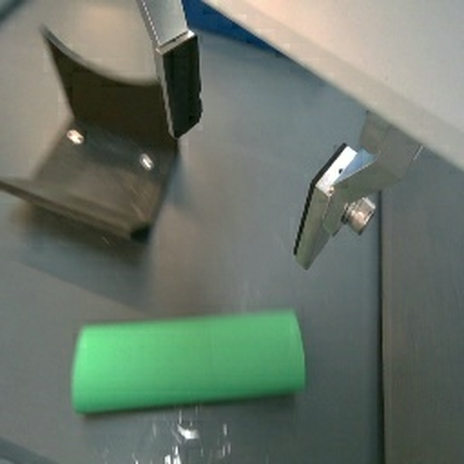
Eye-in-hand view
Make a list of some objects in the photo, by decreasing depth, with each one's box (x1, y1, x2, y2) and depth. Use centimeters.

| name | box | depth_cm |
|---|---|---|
| blue object | [183, 0, 274, 51] | 38.4 |
| black metal bracket | [0, 31, 178, 237] | 27.4 |
| green cylinder | [72, 310, 304, 413] | 18.6 |

